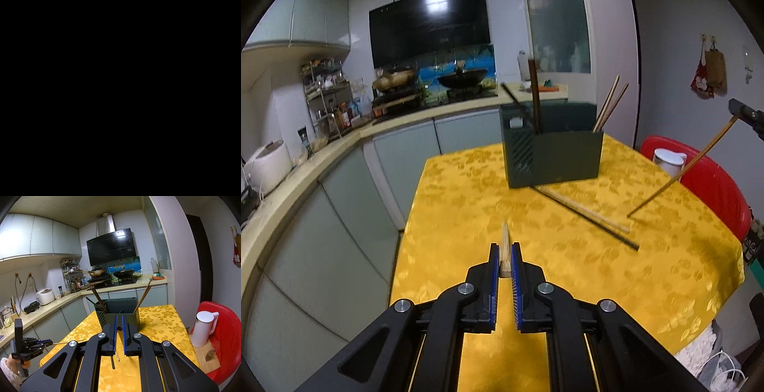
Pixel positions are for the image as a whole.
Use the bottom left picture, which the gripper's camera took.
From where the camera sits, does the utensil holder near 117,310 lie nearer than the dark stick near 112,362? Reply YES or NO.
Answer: NO
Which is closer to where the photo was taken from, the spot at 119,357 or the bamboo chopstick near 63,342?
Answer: the spot at 119,357
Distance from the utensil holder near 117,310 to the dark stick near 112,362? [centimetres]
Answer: 25.4 centimetres
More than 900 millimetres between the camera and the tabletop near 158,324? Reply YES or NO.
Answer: NO
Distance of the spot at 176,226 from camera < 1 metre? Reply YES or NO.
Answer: YES
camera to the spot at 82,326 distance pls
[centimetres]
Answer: 57.1 centimetres
